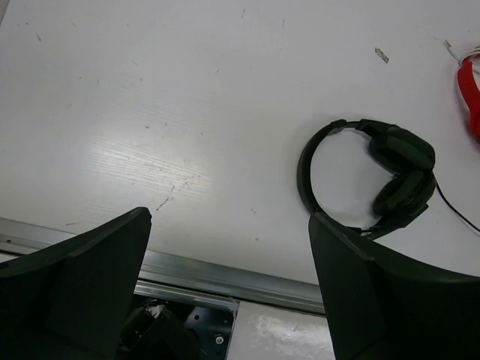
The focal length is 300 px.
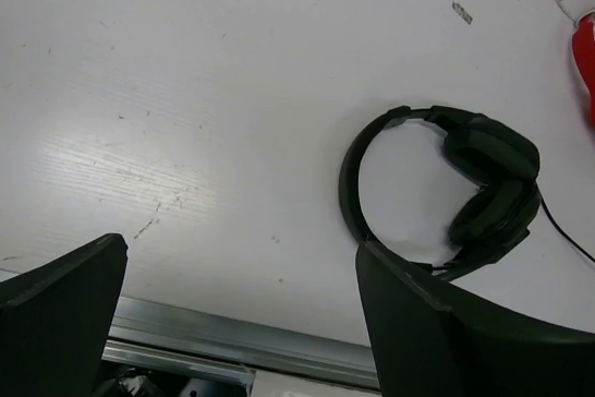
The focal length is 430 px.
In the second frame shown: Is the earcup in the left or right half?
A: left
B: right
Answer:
B: right
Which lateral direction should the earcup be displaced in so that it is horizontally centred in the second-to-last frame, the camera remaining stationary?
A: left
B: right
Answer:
A: left
